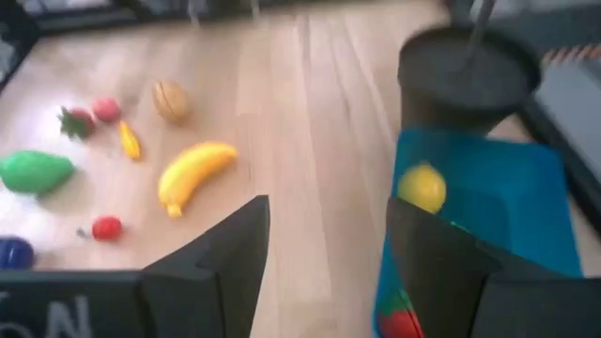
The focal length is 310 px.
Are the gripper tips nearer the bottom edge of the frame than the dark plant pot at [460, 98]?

yes

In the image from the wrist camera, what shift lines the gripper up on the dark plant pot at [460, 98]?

right: 126mm, up: 21mm

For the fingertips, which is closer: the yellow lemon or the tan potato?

the yellow lemon

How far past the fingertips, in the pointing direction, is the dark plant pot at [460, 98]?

roughly 167mm

